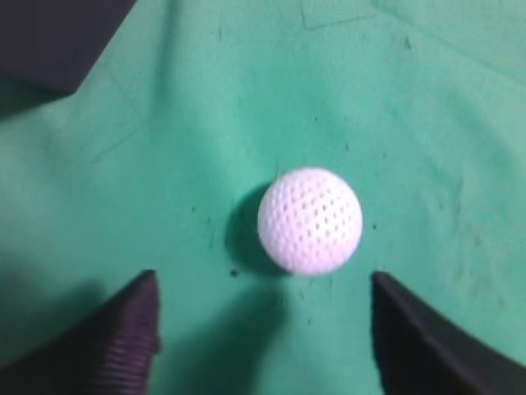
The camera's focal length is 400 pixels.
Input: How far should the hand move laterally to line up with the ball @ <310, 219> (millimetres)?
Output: right 18 millimetres
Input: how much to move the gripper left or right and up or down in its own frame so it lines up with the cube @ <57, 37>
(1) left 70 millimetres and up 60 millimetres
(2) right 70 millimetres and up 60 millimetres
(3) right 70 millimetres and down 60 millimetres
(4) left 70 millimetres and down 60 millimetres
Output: (1)
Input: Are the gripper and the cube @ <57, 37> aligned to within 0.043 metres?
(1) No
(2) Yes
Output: (1)
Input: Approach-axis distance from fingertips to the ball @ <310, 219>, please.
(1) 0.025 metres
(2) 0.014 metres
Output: (1)
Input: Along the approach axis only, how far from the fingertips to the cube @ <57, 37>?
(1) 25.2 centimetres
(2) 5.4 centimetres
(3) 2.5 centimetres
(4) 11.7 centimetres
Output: (2)
